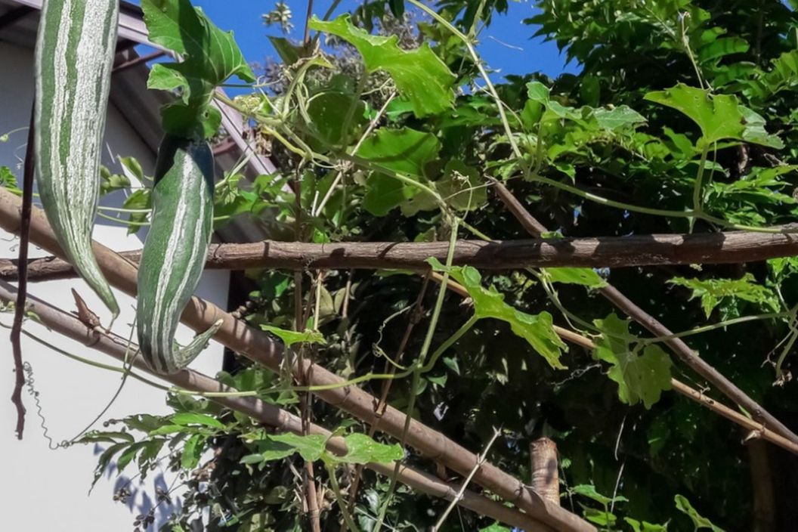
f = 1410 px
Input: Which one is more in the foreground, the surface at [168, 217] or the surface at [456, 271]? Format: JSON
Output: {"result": "surface at [168, 217]"}
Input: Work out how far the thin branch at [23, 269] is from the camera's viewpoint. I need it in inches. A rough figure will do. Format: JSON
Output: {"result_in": 45}
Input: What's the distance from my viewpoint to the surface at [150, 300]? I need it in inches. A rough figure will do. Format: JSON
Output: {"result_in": 39}
